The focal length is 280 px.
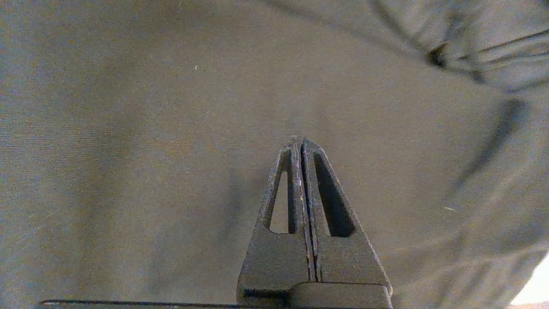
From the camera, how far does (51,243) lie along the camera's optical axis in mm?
116

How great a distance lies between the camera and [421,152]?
0.694 ft

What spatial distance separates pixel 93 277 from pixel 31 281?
0.85 inches

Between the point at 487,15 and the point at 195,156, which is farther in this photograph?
the point at 487,15

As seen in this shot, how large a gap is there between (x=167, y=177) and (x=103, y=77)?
5.2cm

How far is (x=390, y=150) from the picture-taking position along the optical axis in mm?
199

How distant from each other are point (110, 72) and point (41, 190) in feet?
0.18

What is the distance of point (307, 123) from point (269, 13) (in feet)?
0.21

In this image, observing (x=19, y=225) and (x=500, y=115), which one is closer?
(x=19, y=225)

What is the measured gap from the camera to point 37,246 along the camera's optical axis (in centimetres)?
11.3

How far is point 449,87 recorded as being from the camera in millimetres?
211

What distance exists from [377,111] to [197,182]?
12.8 cm

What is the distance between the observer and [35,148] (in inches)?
4.38

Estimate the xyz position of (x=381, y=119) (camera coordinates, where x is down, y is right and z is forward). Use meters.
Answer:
(-0.027, 0.074, 0.193)

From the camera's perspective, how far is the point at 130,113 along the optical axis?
12.6 centimetres

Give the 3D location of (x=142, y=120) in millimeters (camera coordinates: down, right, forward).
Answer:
(-17, -62, 129)

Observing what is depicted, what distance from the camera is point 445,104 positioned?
0.696 feet

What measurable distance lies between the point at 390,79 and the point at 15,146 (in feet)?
0.67

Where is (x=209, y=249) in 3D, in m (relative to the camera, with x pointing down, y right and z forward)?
(0.049, -0.035, 0.147)

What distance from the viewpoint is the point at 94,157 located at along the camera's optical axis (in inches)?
4.82

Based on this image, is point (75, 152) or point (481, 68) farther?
point (481, 68)
